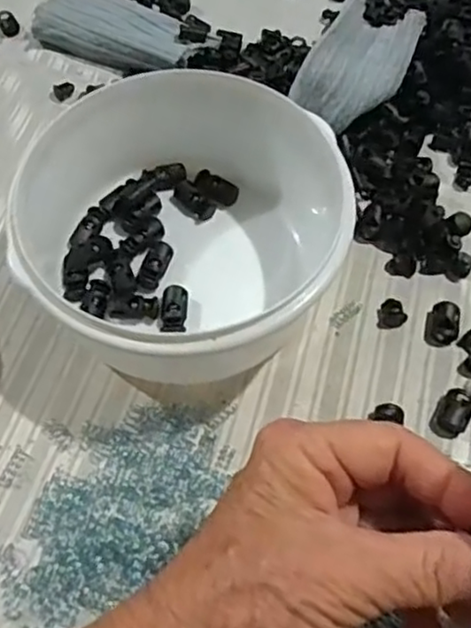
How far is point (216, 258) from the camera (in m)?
0.31
